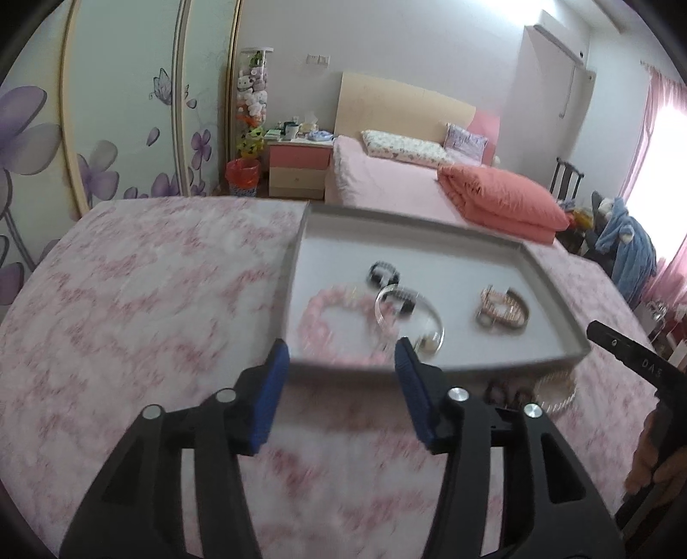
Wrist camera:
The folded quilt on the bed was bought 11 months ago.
> the depth at the surface at (355, 200)?
110.8 centimetres
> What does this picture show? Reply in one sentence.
A gripper's dark jaws reach toward a shallow tray of bracelets and hair ties on a marbled surface, with a pink bed and a flower-decorated wardrobe in the bedroom behind.
> So how far away from us is the surface at (419, 135) in this picture?
190.8 centimetres
> Is the desk at (142, 310) out past 27 centimetres from the camera?
No
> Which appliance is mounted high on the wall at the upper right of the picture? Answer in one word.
Aircon
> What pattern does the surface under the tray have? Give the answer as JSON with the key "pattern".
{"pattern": "marbled"}
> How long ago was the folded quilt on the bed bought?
11 months ago
